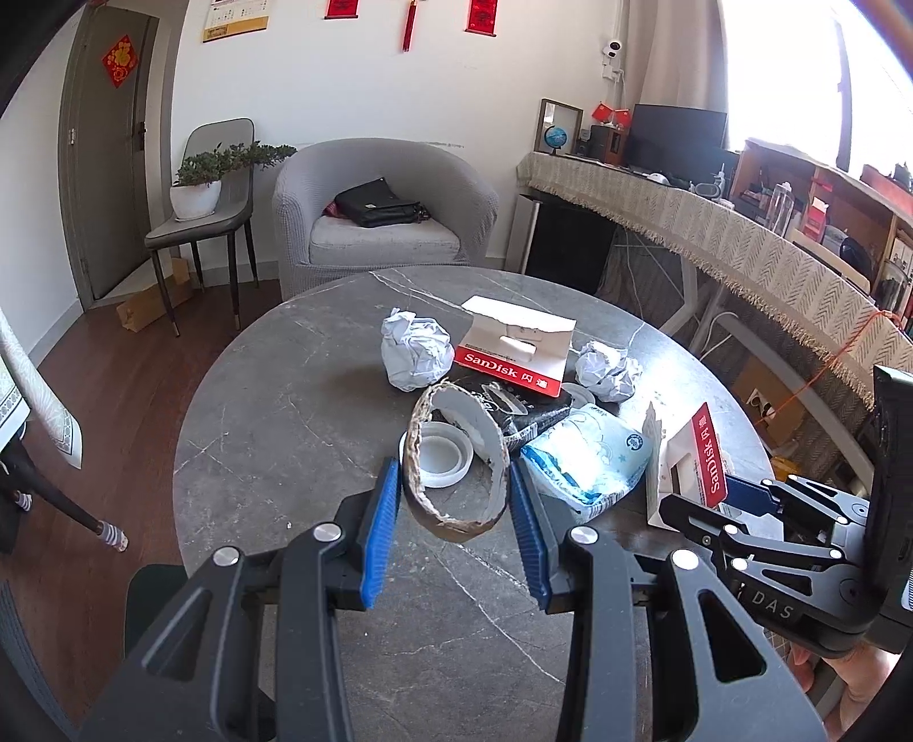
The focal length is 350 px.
If arms enter from the left and right edges of the photo and the nearer arm always does the grasp, should the left arm take the potted plant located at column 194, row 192? -> yes
To centre the potted plant in the photo, should the potted plant be slid right or left, as seen from the camera? -> right
